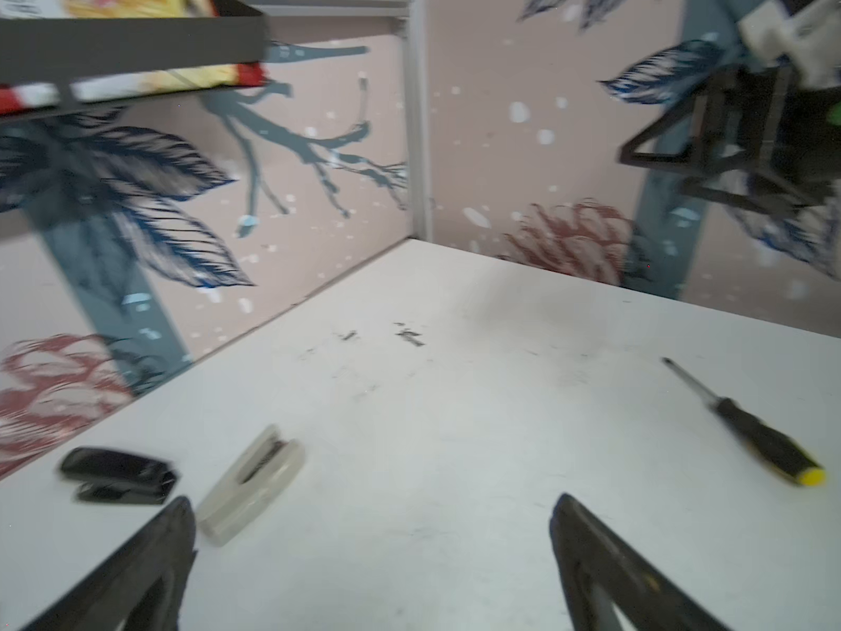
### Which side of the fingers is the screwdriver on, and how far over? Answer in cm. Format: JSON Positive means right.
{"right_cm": 34.4}

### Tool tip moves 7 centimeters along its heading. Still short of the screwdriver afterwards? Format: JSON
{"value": true}

